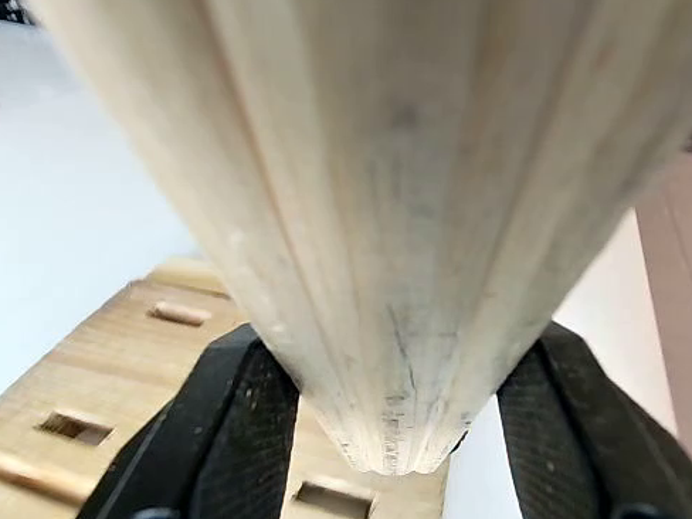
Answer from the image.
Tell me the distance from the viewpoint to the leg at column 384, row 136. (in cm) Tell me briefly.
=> Close to 4 cm.
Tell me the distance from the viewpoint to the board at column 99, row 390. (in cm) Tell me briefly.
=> Close to 24 cm.
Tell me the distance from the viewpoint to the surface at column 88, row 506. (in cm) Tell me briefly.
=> Close to 5 cm.
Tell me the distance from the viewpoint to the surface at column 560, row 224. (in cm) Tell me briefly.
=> Close to 4 cm.
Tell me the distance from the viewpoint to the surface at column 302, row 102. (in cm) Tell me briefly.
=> Close to 4 cm.
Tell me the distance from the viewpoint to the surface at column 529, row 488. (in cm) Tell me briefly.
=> Close to 7 cm.
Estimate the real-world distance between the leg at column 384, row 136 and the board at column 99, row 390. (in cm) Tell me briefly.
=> Best guess: 25 cm.
